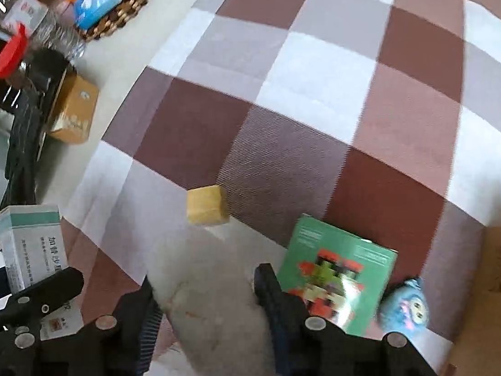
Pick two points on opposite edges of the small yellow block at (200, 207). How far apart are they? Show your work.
True size ≈ 3.6 cm
Edge pixels: (185, 210), (227, 202)
Size in pixels = √((227 - 185)² + (210 - 202)²) = 43 px
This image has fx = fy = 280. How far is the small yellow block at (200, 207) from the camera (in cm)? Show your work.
Distance = focal length · true size / size in pixels = 280 · 3.6 / 43 = 23.4 cm
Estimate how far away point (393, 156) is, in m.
0.205
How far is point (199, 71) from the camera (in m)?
0.291
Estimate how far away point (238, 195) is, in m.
0.244
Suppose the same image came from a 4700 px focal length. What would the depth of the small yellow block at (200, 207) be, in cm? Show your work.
Distance = focal length · true size / size in pixels = 4700 · 3.6 / 43 = 393.5 cm
